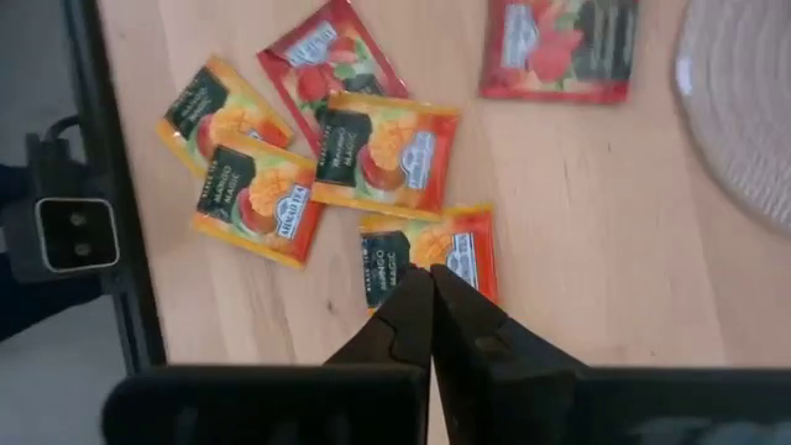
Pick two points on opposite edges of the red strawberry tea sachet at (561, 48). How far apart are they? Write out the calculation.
Actual size ≈ 7.4 cm
Edge pixels: (486, 45), (632, 52)
Apparent size = √((632 − 486)² + (52 − 45)²) = 146 px
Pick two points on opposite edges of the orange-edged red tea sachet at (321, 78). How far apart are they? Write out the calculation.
Actual size ≈ 6.4 cm
Edge pixels: (285, 103), (375, 43)
Apparent size = √((375 − 285)² + (103 − 43)²) = 108 px
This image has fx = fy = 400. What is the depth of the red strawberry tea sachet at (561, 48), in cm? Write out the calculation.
Depth = focal length × actual size ÷ apparent size = 400 × 7.4 ÷ 146 = 20.3 cm
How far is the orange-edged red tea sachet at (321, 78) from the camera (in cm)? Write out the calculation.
Depth = focal length × actual size ÷ apparent size = 400 × 6.4 ÷ 108 = 23.7 cm
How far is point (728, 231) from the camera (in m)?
0.202
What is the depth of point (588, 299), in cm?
21.6
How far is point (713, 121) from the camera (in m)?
0.198
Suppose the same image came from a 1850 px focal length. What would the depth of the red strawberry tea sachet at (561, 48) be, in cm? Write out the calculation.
Depth = focal length × actual size ÷ apparent size = 1850 × 7.4 ÷ 146 = 93.8 cm
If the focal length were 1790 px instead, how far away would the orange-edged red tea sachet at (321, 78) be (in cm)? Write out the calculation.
Depth = focal length × actual size ÷ apparent size = 1790 × 6.4 ÷ 108 = 106.1 cm
